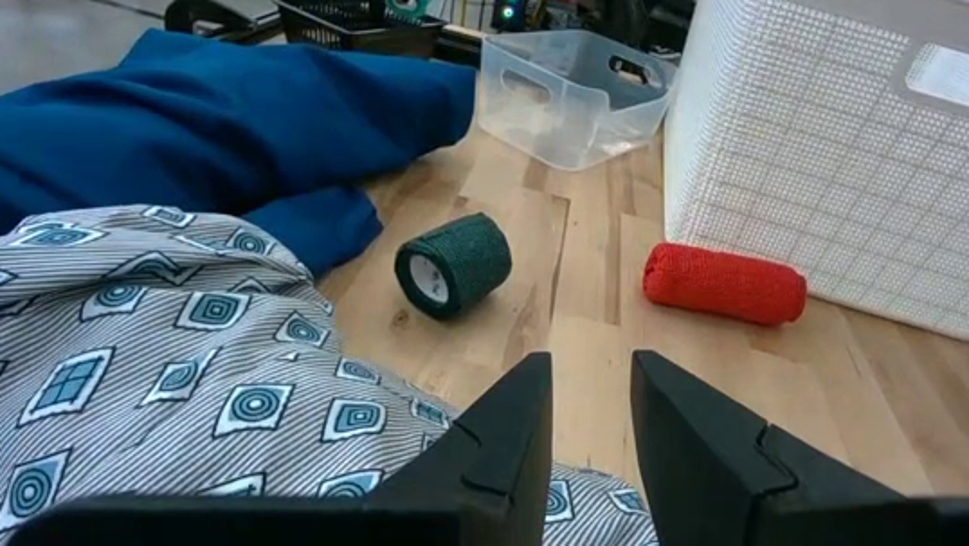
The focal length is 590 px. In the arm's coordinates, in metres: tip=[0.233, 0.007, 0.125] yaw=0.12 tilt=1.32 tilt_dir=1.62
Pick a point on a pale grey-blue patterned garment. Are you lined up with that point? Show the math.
Pale grey-blue patterned garment: at (163, 379)
Spot straight below the gripper: below the picture
Offset right in the picture ≈ -0.104 m
Offset up in the picture ≈ 0.037 m
Picture right, in the arm's axes = (cos(yaw), sin(yaw)) = (cos(0.12), sin(0.12)) = (0.993, 0.120)
Picture up, in the arm's axes = (-sin(yaw), cos(yaw)) = (-0.120, 0.993)
Move = offset right × picture right + offset up × picture up = -0.104 × (0.993, 0.120) + 0.037 × (-0.120, 0.993) = (-0.108, 0.024) m
Goal = tip + move = (0.233, 0.007) + (-0.108, 0.024) = (0.125, 0.031) m
Length of the move = √((-0.108)² + 0.024²) = 0.111 m
Lined up (within 0.02 m)? 0.111 ≥ 0.02, so no
